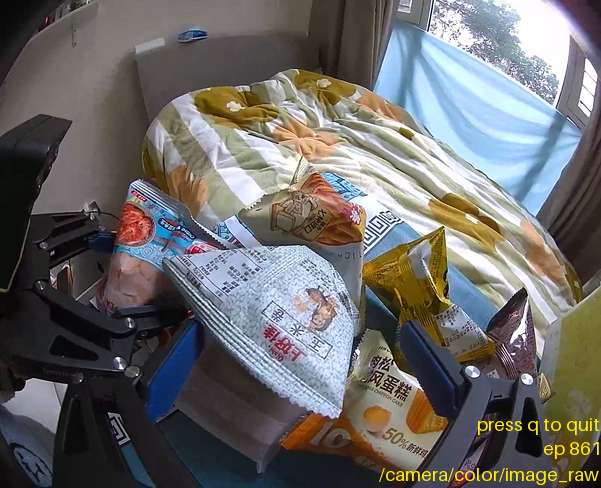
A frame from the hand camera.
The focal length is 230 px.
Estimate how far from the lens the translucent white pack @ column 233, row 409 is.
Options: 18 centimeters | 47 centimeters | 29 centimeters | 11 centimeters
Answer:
11 centimeters
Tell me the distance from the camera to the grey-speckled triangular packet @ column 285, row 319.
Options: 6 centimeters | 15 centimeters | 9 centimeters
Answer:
9 centimeters
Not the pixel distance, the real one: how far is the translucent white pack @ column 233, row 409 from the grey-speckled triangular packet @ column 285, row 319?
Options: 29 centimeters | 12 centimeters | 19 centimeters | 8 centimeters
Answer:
8 centimeters
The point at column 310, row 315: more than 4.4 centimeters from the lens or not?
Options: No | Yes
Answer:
Yes
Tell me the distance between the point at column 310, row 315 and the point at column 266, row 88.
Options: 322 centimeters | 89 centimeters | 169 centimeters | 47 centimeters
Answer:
89 centimeters
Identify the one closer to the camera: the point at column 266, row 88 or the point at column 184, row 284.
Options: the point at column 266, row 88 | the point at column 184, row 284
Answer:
the point at column 184, row 284
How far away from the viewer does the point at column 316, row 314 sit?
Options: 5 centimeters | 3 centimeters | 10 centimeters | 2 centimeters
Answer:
10 centimeters
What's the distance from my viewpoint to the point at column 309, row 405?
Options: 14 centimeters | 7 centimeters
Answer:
7 centimeters
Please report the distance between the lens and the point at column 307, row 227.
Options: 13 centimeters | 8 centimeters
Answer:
13 centimeters
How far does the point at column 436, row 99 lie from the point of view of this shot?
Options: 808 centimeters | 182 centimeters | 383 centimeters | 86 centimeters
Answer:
86 centimeters
